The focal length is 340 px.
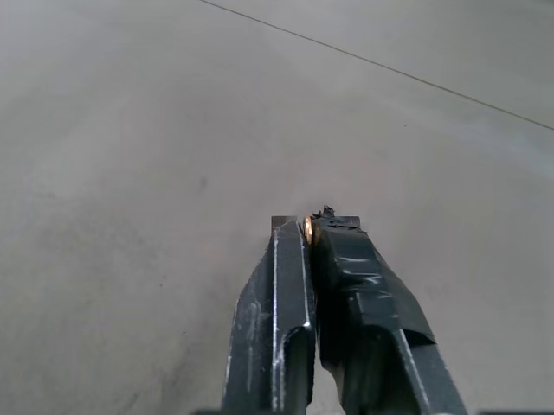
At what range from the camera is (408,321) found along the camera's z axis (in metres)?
0.060

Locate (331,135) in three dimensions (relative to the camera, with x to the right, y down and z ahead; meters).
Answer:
(0.025, -0.032, 0.154)

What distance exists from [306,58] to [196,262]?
119 millimetres

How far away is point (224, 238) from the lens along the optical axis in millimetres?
128

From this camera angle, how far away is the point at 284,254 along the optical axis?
73mm

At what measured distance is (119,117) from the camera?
0.150 meters

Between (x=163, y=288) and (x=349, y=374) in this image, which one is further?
(x=163, y=288)

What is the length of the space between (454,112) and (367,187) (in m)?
0.069

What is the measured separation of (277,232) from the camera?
8.2 centimetres

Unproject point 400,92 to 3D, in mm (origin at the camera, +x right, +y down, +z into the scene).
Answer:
(63, -57, 170)

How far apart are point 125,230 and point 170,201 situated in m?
0.020

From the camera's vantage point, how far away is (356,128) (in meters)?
0.157

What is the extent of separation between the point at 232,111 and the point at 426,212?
94mm

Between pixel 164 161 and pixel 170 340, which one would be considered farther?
pixel 164 161

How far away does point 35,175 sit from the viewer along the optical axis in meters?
0.134

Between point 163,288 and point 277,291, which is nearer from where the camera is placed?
point 277,291

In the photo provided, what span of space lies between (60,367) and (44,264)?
0.036 metres

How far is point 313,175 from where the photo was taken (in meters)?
0.143

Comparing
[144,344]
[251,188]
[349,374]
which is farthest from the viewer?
[251,188]

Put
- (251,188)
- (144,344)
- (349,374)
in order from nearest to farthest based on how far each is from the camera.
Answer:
(349,374)
(144,344)
(251,188)

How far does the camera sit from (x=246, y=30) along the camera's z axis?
18.3 centimetres

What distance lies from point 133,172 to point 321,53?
0.113 meters

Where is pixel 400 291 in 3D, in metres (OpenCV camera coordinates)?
(0.024, 0.017, 0.065)
